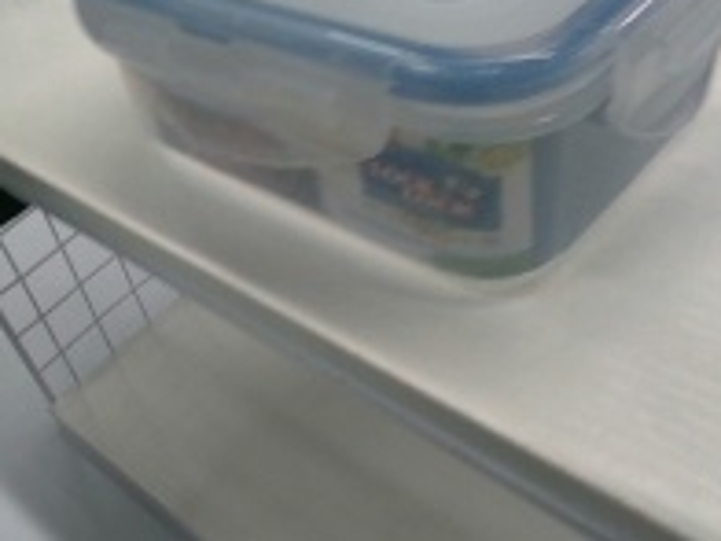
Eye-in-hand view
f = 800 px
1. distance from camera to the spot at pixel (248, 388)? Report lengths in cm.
~38.2 cm
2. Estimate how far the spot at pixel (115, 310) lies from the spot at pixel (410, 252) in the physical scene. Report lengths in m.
~0.336 m
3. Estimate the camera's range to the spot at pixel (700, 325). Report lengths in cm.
~14.1 cm
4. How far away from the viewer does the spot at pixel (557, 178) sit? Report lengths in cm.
~13.5 cm
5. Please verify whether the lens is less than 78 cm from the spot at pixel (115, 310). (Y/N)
Y
